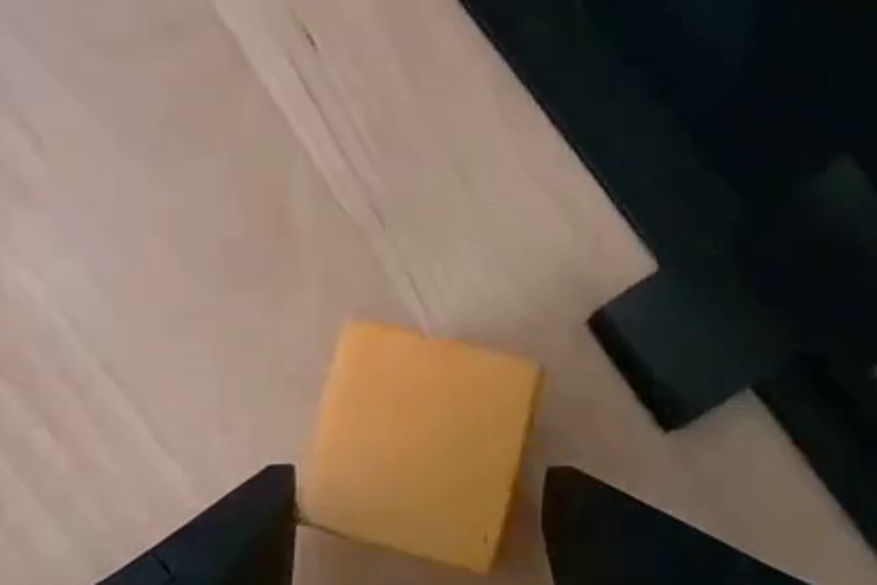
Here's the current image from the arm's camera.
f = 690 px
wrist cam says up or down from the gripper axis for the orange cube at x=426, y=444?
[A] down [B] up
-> B
